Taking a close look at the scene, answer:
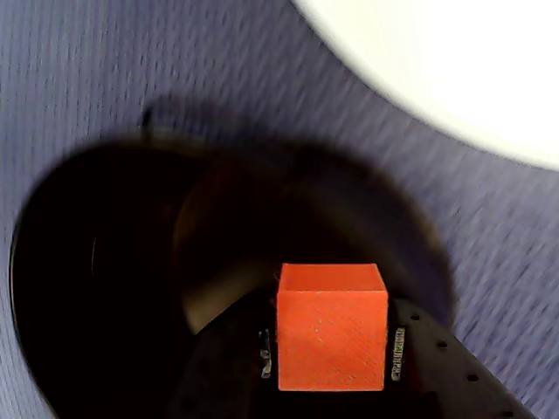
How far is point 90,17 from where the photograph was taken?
203mm

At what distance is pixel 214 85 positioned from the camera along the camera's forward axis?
203mm

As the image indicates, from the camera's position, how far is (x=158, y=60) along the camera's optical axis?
0.203m

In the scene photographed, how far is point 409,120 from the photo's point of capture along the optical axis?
0.191m

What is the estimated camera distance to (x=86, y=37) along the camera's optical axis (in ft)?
0.680

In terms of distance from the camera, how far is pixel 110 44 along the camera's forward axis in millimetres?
206

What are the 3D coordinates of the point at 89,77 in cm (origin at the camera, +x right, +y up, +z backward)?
(-11.5, 6.6, -21.3)

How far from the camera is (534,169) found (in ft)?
0.576

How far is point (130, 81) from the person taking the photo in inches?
8.21

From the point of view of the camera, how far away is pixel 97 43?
8.14 inches
